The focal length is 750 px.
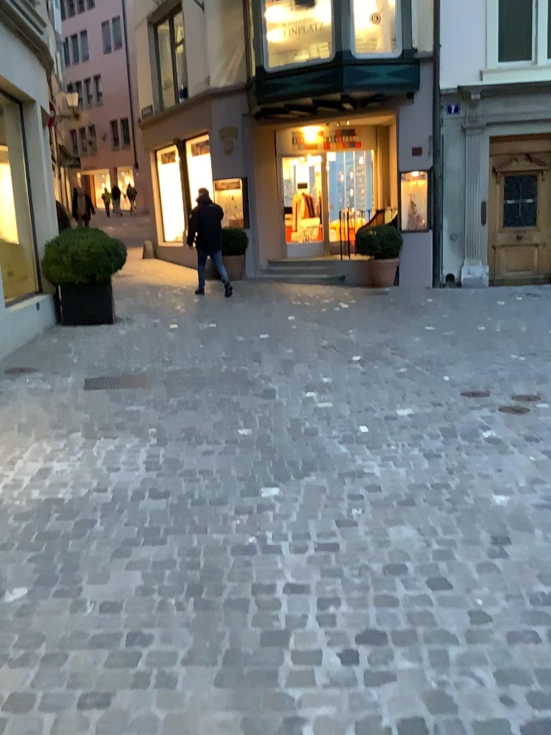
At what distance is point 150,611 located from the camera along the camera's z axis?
2.49 m

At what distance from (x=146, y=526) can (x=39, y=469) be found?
99 centimetres

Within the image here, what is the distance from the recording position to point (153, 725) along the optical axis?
6.39 feet

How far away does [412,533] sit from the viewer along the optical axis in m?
3.03

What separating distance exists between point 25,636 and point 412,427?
271cm

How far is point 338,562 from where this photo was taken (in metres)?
2.80

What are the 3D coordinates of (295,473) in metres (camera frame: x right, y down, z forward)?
(0.10, 0.53, 3.75)

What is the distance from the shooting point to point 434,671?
7.00 feet

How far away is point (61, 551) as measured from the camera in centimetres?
293

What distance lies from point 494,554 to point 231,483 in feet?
4.29

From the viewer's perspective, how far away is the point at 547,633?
2.31 meters

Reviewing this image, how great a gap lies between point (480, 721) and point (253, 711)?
0.58 m

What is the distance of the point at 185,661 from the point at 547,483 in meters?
2.05

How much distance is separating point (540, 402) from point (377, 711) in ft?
11.0

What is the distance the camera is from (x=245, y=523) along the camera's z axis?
10.4 feet

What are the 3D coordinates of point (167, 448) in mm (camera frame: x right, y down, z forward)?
(-594, 447, 4155)

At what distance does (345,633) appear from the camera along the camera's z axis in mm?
2345

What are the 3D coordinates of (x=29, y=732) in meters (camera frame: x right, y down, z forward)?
(-0.62, 0.92, 1.92)
